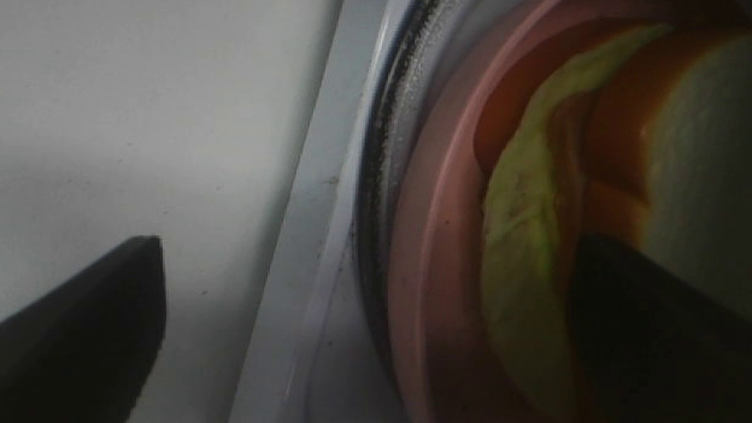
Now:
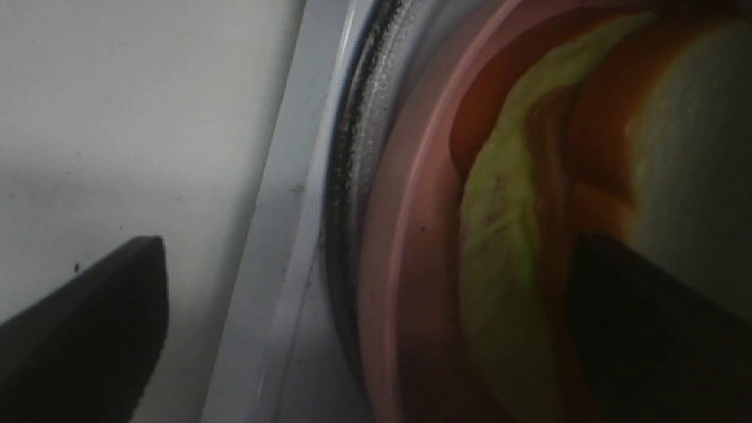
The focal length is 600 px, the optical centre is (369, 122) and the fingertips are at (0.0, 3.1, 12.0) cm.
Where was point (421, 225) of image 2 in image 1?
[446, 219]
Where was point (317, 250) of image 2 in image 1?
[349, 238]
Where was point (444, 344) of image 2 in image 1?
[465, 331]
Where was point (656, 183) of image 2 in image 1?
[669, 183]
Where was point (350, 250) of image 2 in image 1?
[379, 239]
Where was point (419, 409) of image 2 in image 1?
[441, 389]
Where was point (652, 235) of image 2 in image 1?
[664, 232]
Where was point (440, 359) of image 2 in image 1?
[461, 345]
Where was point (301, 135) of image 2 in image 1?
[337, 131]
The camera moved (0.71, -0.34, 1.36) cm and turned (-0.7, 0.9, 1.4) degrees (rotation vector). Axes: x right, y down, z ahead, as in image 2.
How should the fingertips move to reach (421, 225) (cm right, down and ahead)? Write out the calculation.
In image 1: (446, 219)
Lens distortion: small
Corrected for the turn = (446, 219) rotated by (0.7, -0.9, -1.4) degrees = (439, 210)
Disparity in x = 439 - 421 = 18 px
Pixels from centre = 439 - 369 = 70 px
Depth = (focal length · move right - pixels from centre · move ahead) / disparity = (600 · 0.71 - 70 · 1.36) / 18 = (426 - 95.2) / 18 = 330.8 / 18 = 18.4 cm
Right of the camera = (x - centre x) · depth / focal length = (421 - 369) · 18.4 / 600 = 1.6 cm
Down from the camera = (y - centre y) · depth / focal length = (225 - 122) · 18.4 / 600 = 3.2 cm
From the fingertips = (right, down, depth) - fingertips = (1.6, 3.2, 18.4) - (0.0, 3.1, 12.0) = (1.6, 0.1, 6.4) cm
Between the fingers? no
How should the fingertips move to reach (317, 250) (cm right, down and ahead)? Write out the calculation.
In image 1: (349, 238)
Lens distortion: small
Corrected for the turn = (349, 238) rotated by (0.7, -0.9, -1.4) degrees = (342, 231)
Disparity in x = 342 - 317 = 25 px
Pixels from centre = 342 - 369 = -27 px
Depth = (focal length · move right - pixels from centre · move ahead) / disparity = (600 · 0.71 - (-27) · 1.36) / 25 = (426 - (-36.72)) / 25 = 462.72 / 25 = 18.5 cm
Right of the camera = (x - centre x) · depth / focal length = (317 - 369) · 18.5 / 600 = -1.6 cm
Down from the camera = (y - centre y) · depth / focal length = (250 - 122) · 18.5 / 600 = 3.9 cm
From the fingertips = (right, down, depth) - fingertips = (-1.6, 3.9, 18.5) - (0.0, 3.1, 12.0) = (-1.6, 0.8, 6.5) cm
Between the fingers? no
